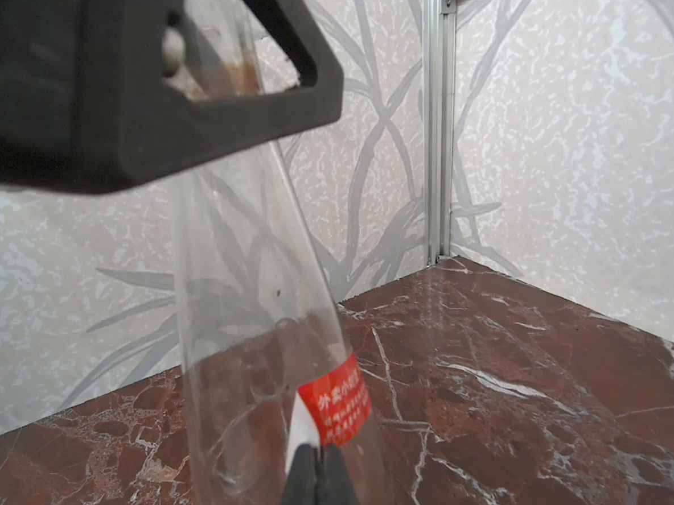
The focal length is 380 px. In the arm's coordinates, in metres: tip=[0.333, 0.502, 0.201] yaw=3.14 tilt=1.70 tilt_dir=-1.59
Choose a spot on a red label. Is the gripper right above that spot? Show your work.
Red label: pixel (339, 399)
Spot straight below the gripper: (317, 459)
Offset right in the picture ≈ 0.007 m
Offset up in the picture ≈ 0.006 m
Picture right, in the arm's axes = (cos(yaw), sin(yaw)) = (cos(3.14), sin(3.14)) = (-1.000, 0.002)
Picture up, in the arm's axes = (-sin(yaw), cos(yaw)) = (-0.002, -1.000)
Move = offset right * picture right + offset up * picture up = 0.007 * (-1.000, 0.002) + 0.006 * (-0.002, -1.000) = (-0.007, -0.006) m
New position = tip + move = (0.333, 0.502) + (-0.007, -0.006) = (0.326, 0.496) m
Distance to move = sqrt((-0.007)^2 + (-0.006)^2) = 0.009 m
Lined up (within 0.02 m)? 0.009 < 0.02, so yes
